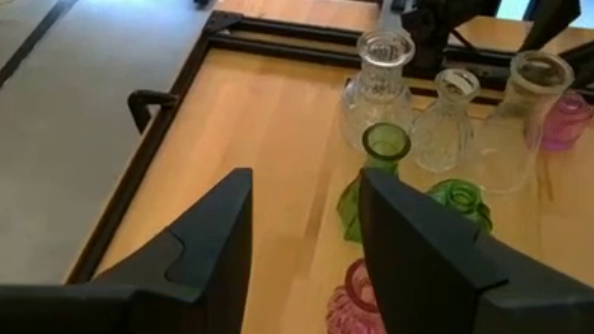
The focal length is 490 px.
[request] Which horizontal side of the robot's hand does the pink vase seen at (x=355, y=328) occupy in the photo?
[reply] Right
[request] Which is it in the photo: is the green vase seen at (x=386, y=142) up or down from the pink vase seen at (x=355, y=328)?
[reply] Up
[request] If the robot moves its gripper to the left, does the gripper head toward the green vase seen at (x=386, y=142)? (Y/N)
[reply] N
